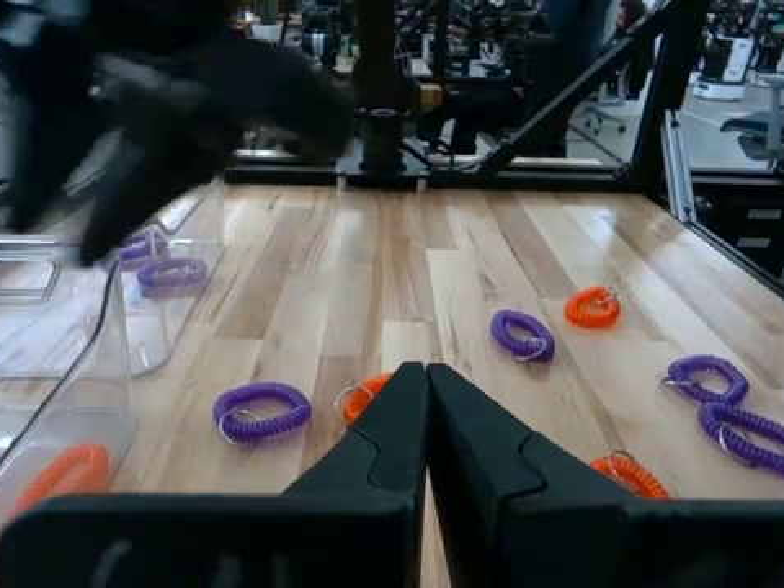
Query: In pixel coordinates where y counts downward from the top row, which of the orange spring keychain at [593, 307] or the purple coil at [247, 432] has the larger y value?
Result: The purple coil
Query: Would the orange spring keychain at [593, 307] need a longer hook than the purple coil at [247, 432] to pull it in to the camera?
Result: Yes
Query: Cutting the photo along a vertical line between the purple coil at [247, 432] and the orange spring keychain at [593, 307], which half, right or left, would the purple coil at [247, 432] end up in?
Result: Left
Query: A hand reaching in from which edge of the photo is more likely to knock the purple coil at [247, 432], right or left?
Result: Left
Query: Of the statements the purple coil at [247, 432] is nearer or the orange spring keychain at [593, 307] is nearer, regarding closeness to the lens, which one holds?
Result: The purple coil is nearer
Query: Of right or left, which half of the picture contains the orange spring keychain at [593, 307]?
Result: Right
